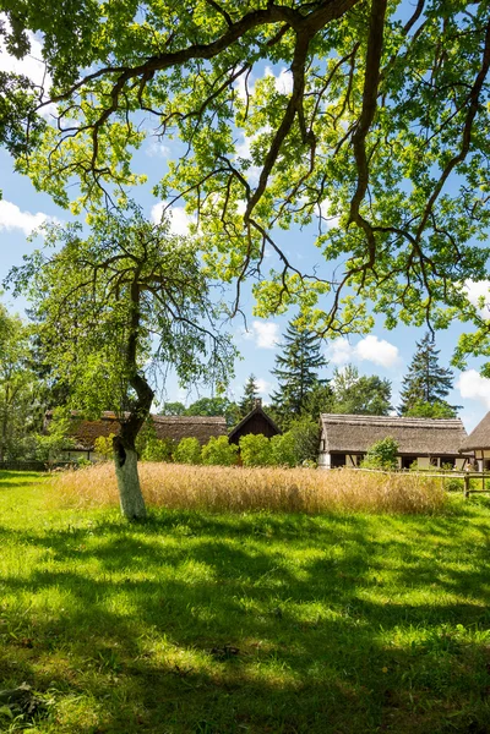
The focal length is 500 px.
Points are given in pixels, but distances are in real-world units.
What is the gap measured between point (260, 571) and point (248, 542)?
162cm

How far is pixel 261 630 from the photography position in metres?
4.88

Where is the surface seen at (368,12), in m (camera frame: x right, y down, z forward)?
(1.86, -5.37, 7.58)

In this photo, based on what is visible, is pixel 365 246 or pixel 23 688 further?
pixel 365 246

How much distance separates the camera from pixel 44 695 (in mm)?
3398

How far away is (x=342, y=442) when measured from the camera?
35531 millimetres

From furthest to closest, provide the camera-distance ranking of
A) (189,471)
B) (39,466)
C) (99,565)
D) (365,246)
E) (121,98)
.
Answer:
(39,466)
(189,471)
(365,246)
(121,98)
(99,565)

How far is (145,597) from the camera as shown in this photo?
5477mm

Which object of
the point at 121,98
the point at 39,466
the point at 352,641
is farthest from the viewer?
the point at 39,466

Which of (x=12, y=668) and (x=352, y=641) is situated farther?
(x=352, y=641)

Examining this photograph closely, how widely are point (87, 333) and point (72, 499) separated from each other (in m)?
5.46

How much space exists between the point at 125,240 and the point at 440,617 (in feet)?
26.2

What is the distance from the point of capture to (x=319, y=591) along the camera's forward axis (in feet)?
20.7

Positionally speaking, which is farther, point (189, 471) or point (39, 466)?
point (39, 466)

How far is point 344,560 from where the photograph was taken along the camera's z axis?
26.3 ft

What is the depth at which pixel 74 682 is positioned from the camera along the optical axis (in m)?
3.62

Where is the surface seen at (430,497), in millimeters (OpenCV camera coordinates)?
(4871, 3424, 13141)

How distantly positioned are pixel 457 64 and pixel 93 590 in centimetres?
923

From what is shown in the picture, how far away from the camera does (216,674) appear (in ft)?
12.8

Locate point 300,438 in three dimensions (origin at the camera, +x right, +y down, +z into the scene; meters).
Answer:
(4.83, 6.21, 43.41)

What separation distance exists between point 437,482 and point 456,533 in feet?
12.5

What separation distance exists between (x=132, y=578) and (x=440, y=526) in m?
7.86

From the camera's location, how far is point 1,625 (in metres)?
4.51
